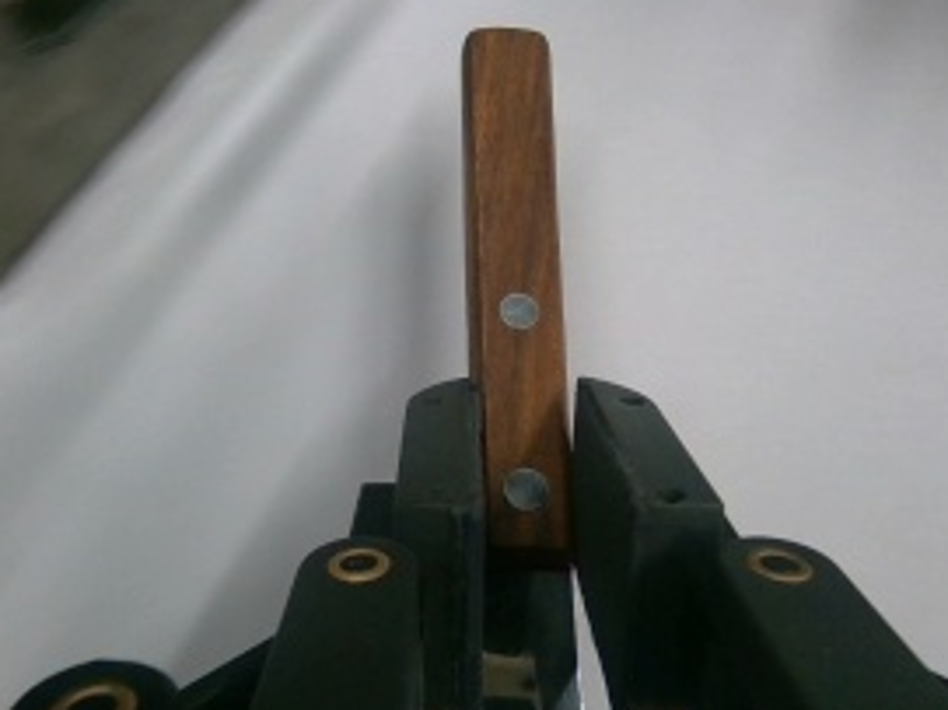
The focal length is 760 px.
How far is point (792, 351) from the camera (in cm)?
16.3
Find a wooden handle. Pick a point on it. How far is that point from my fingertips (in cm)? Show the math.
Where the fingertips would meet: pixel (519, 445), depth ≈ 11.4 cm
Wooden handle: pixel (512, 281), depth ≈ 9.9 cm
Ahead = object depth - fingertip depth = 9.9 - 11.4 = -1.5 cm
Right of the fingertips ≈ -0.2 cm
Down from the fingertips ≈ -2.2 cm
Straight-line distance = √(ahead² + right² + down²) = √((-1.5)² + (-0.2)² + (-2.2)²) = 2.7 cm
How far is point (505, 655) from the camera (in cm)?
8.3
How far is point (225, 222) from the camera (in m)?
0.16
